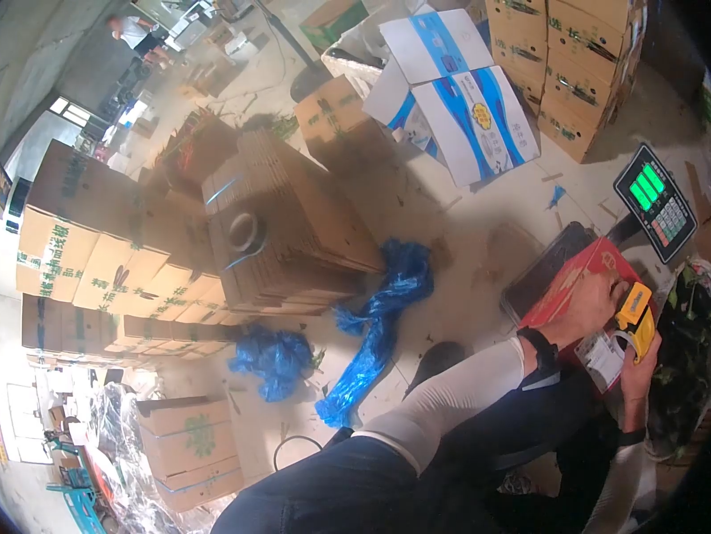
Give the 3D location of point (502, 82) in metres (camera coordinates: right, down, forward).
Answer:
(0.518, -0.609, 0.671)

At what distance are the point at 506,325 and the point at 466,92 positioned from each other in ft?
2.419

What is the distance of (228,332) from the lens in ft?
3.463

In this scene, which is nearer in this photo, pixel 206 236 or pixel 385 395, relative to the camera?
pixel 206 236

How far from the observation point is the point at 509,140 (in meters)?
0.732

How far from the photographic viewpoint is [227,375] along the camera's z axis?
1077 millimetres

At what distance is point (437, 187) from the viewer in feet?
2.799

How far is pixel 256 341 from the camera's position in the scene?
0.960 metres

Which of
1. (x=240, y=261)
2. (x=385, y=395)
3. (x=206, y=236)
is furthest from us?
(x=385, y=395)

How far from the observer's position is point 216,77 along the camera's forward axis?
1.704 metres

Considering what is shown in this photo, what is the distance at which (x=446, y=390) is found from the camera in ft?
1.020

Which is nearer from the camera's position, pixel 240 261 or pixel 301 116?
pixel 240 261

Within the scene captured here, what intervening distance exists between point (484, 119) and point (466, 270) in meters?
0.494

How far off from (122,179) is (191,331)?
0.584m

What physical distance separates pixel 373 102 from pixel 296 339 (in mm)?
804

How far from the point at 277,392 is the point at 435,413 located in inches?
28.63

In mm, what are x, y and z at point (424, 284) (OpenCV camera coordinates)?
(201, 53, 779)

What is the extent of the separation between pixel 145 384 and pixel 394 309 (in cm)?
172.1

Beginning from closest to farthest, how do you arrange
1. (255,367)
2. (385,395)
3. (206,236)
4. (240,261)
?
(240,261)
(206,236)
(385,395)
(255,367)

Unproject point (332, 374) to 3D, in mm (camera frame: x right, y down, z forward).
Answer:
(-73, 368, 883)

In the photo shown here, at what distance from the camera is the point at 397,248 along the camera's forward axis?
2.820 ft

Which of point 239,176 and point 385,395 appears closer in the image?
point 239,176

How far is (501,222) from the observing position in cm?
76.0
